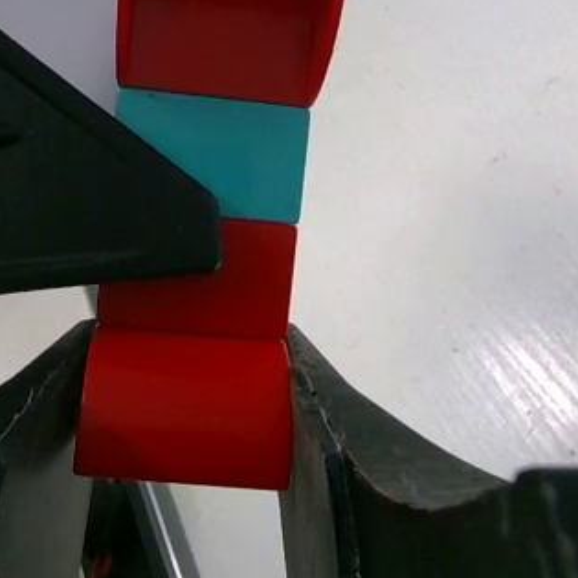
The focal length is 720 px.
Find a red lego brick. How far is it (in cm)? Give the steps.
Position in the image: (186, 410)
Edge pixels: (181, 482), (193, 335)
Span in the image = √((193 − 181)² + (482 − 335)²) = 147 px
Real span ≈ 2.3 cm
Distance = focal length × real span / span in the image = 720 × 2.3 / 147 = 11.3 cm
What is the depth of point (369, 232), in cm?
36.7
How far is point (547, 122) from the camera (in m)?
0.30
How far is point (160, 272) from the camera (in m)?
0.11
